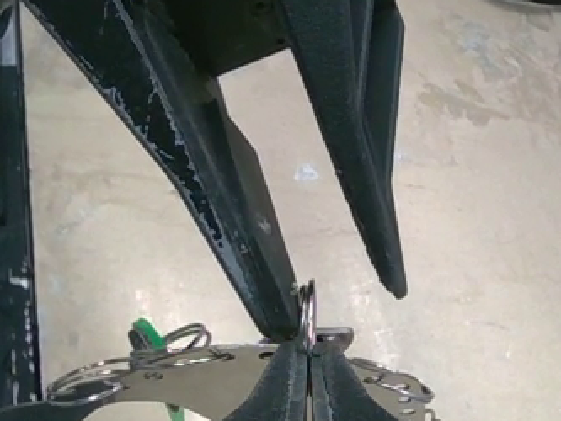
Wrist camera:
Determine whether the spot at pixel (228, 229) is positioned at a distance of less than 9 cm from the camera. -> No
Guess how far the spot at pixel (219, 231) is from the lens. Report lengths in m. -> Approx. 0.152 m
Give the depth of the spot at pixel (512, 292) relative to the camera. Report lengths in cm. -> Approx. 48.0 cm
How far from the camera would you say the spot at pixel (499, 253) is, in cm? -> Approx. 49.5 cm
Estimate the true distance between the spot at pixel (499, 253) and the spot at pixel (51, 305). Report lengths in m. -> Approx. 0.290 m
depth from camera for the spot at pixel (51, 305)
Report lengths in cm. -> Approx. 42.9 cm
